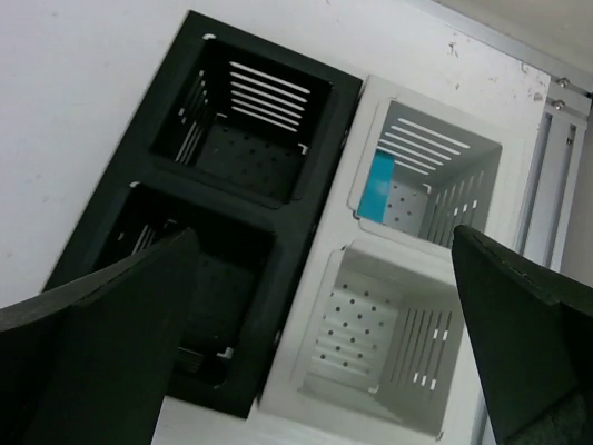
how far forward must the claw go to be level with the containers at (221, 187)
Around 0.060 m forward.
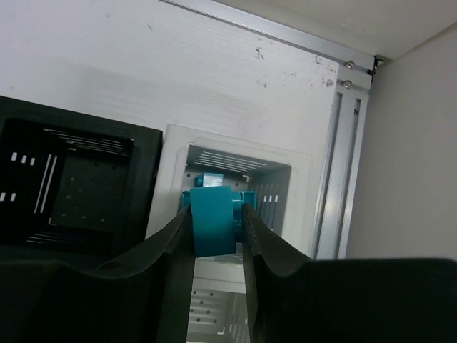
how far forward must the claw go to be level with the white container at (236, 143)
Around 0.061 m forward.
